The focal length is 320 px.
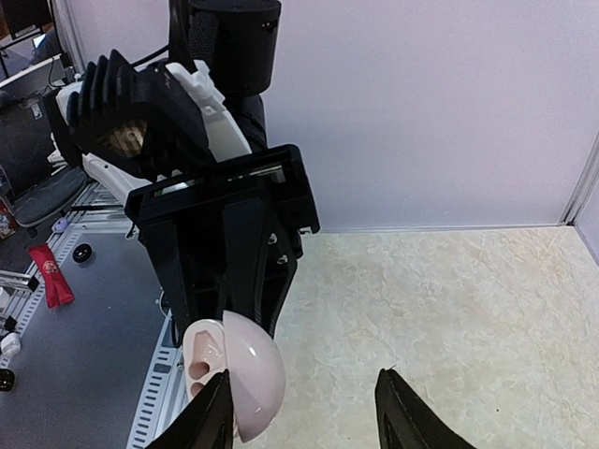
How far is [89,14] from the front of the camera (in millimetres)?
381

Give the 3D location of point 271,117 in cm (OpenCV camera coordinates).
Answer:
(-4.8, -17.4, 50.7)

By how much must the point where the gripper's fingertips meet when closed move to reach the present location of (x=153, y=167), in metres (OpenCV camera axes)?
(-0.058, -0.074, 0.021)

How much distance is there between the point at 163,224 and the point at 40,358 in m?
0.552

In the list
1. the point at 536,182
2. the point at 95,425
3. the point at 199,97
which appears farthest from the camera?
the point at 536,182

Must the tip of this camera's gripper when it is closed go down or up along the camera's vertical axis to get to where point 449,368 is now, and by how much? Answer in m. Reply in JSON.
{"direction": "down", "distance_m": 0.150}

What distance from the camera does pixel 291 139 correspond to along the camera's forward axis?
53.3 cm

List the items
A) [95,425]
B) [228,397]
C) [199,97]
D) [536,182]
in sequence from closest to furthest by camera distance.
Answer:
[228,397]
[199,97]
[95,425]
[536,182]

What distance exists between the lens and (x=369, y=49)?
421 mm

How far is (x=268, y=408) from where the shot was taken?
91 mm

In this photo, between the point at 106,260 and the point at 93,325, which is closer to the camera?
the point at 93,325

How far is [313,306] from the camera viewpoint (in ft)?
1.595

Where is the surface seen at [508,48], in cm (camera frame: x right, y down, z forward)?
(33.2, -28.0, 38.2)

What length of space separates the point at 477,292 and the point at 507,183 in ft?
0.811

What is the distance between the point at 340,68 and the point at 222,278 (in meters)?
0.393

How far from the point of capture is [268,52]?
17.4 cm

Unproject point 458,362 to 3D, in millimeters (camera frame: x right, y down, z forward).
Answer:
(223, 198, 386)

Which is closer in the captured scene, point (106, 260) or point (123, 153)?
point (123, 153)

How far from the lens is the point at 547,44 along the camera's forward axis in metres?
0.361

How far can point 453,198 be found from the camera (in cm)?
58.9

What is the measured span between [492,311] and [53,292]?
0.811 meters

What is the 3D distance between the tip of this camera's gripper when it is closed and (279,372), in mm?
10

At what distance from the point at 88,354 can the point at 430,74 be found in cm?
72.3

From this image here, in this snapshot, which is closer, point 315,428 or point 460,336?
point 315,428

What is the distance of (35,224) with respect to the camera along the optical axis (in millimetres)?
1378

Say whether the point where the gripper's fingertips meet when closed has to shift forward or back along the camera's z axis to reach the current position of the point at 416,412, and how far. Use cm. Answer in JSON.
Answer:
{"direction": "back", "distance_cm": 2.8}

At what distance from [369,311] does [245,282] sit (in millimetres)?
380
